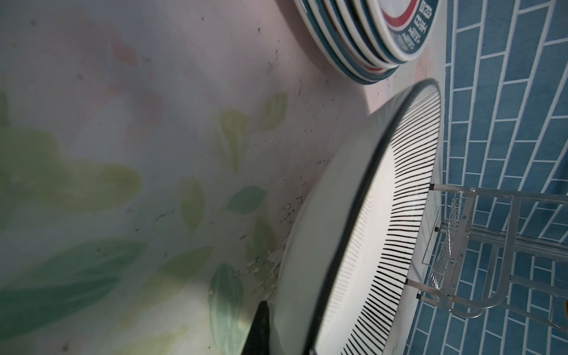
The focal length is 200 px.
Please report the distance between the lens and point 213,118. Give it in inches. Roughly 3.8 in from the viewpoint.
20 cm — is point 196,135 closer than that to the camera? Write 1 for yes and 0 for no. 1
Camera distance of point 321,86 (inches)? Estimated at 5.8 in.
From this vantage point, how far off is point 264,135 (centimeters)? 11.9 cm, roughly.
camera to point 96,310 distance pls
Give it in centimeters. Around 7.6 cm.
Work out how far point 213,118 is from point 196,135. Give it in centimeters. That's roughly 1.2 cm.
